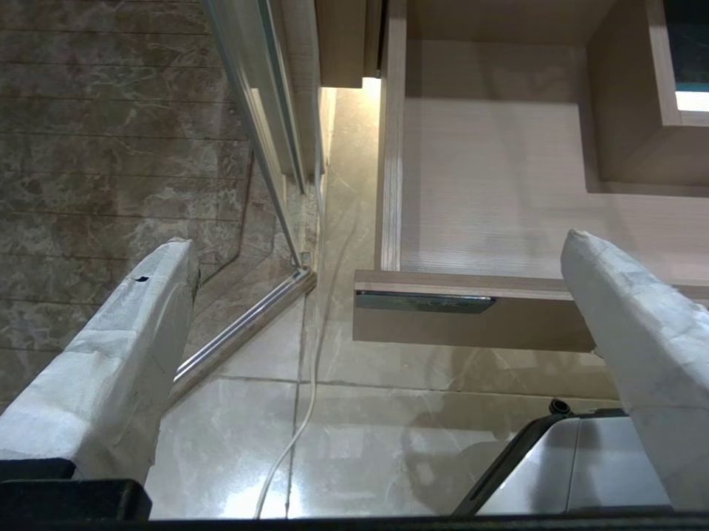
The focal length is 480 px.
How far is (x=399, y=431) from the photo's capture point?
67.2 centimetres

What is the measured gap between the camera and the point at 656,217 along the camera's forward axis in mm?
531

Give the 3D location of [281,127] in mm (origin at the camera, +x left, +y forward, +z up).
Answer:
(86, 559, 160)

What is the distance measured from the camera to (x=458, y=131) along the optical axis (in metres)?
0.554

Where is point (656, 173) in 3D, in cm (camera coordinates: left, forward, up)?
(-31.7, 51.7, 9.7)

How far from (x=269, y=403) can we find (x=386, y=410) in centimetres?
16.6

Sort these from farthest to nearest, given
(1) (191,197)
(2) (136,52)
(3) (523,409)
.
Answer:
(2) (136,52) > (1) (191,197) > (3) (523,409)

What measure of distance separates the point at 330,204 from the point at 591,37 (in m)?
0.408

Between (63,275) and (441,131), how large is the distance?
58.2 centimetres

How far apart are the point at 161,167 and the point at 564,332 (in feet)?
2.146

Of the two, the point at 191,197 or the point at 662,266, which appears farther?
the point at 191,197

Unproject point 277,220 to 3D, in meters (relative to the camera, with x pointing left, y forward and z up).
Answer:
(0.121, 0.750, 0.070)

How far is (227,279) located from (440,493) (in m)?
0.426

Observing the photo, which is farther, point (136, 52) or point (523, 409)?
point (136, 52)

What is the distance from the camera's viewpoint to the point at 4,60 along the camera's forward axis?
0.833m

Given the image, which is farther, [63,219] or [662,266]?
[63,219]

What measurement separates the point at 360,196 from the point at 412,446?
1.266 feet

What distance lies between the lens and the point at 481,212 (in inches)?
20.75

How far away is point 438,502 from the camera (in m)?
0.647

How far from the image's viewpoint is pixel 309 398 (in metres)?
0.680

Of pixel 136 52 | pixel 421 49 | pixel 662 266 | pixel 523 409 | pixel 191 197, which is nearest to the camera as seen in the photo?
pixel 662 266

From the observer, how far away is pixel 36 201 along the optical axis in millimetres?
746

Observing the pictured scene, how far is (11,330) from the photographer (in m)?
0.678
